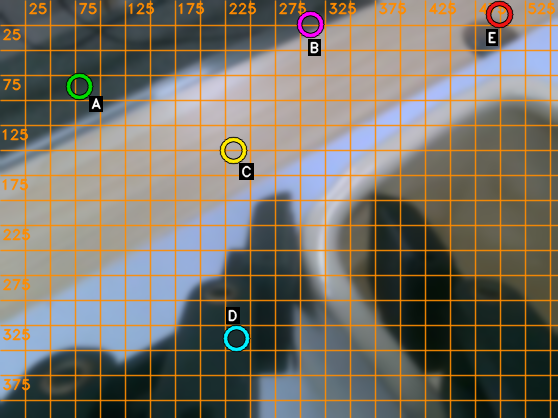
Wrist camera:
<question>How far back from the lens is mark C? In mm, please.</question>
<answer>Around 272 millimetres</answer>
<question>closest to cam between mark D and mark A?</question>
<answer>Mark D</answer>
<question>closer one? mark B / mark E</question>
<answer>Mark E</answer>
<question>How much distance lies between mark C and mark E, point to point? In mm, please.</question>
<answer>Around 260 millimetres</answer>
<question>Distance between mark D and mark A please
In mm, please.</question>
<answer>Around 1273 millimetres</answer>
